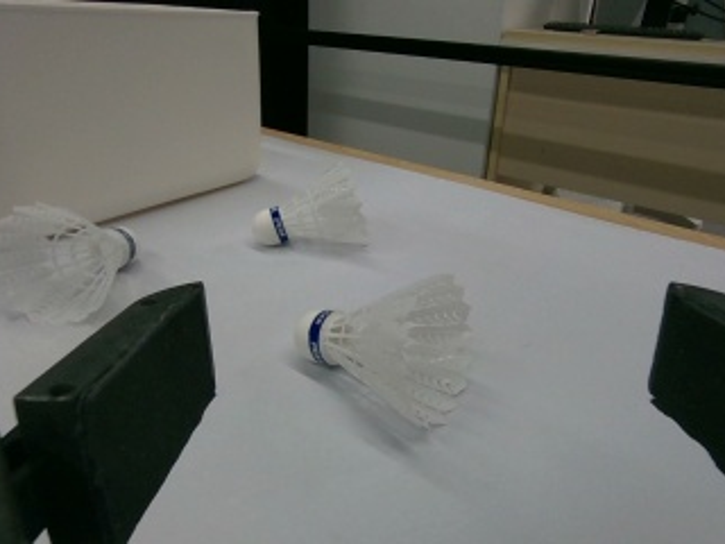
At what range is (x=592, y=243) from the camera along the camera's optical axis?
1.239 ft

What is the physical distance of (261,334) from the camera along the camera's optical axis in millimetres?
262

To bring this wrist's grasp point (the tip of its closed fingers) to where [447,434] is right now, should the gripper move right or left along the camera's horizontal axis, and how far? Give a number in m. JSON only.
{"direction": "right", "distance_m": 0.021}

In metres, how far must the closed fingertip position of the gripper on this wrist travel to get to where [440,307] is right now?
0.09

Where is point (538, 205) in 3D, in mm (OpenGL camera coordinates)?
(164, 62, -451)

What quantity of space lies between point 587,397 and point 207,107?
1.168 feet

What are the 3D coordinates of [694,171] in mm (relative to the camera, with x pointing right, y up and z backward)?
(857, 260, -1220)

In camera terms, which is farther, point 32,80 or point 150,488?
point 32,80

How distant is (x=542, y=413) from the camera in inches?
8.37

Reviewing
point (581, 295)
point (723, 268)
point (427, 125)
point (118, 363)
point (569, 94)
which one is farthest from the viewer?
point (427, 125)

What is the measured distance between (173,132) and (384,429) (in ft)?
0.99

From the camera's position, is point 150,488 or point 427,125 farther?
point 427,125

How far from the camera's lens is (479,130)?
4.990ft

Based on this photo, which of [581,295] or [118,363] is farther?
[581,295]

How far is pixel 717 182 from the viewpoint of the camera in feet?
3.93

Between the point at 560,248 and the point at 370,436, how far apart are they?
0.783ft

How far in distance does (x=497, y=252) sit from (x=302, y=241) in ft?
0.47

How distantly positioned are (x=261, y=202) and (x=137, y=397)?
375mm

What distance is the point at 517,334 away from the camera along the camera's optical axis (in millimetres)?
266

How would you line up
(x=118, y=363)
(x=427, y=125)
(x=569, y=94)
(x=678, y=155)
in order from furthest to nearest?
(x=427, y=125), (x=569, y=94), (x=678, y=155), (x=118, y=363)

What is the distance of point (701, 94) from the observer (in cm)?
115.4

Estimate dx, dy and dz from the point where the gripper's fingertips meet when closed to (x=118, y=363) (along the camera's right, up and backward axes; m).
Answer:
(-0.048, -0.006, 0.043)

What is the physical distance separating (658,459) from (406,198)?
31.2cm

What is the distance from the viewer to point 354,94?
1.72 meters

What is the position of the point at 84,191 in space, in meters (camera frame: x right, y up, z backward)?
(-0.196, 0.057, -0.358)

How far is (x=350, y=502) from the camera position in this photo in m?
0.17

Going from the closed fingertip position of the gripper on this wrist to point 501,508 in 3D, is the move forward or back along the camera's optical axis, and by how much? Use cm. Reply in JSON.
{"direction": "forward", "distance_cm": 5.9}
